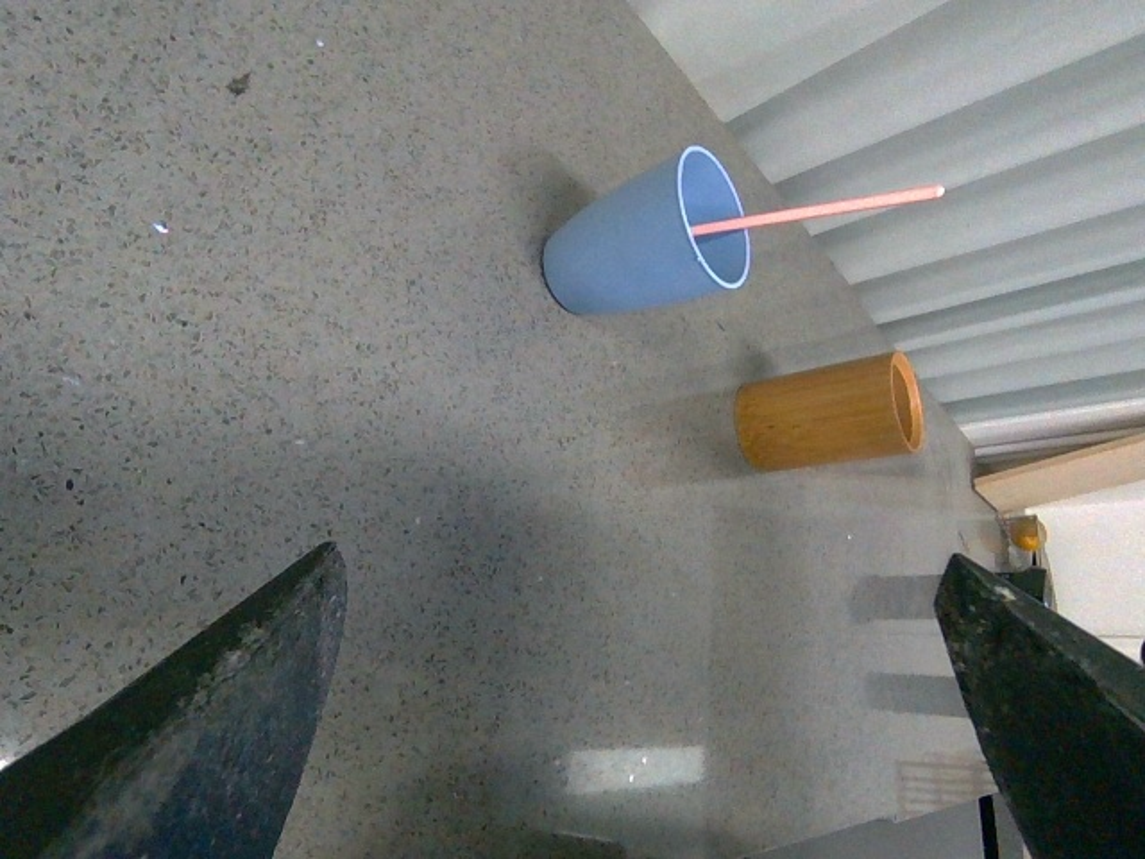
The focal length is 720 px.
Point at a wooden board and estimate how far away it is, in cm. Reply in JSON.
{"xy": [1115, 464], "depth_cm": 127.5}
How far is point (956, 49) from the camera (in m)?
0.584
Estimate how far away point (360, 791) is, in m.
0.277
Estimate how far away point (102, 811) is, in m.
0.056
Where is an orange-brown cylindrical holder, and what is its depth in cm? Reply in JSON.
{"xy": [856, 410], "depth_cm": 52.9}
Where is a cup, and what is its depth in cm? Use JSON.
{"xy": [627, 255], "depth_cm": 38.1}
